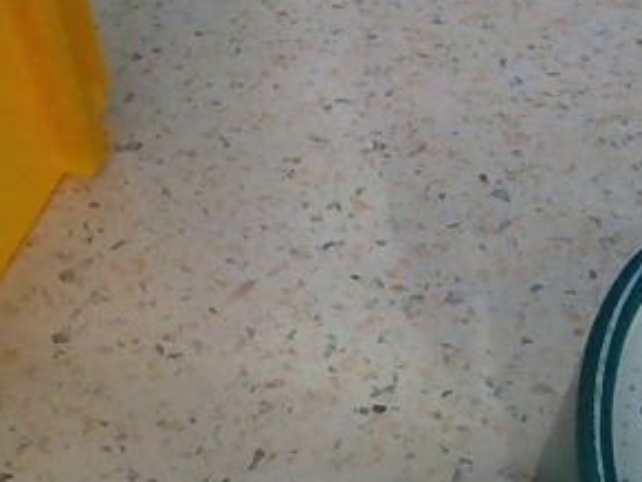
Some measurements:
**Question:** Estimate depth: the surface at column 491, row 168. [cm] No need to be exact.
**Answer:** About 23 cm.

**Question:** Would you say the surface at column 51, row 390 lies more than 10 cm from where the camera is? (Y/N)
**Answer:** Y

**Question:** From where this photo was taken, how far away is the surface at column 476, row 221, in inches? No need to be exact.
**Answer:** Depth: 9 in.

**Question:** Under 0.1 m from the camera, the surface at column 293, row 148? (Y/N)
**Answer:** N

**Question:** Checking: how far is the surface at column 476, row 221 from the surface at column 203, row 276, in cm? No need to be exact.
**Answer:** Roughly 7 cm.

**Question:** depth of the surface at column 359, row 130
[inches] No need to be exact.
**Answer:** About 9 in.

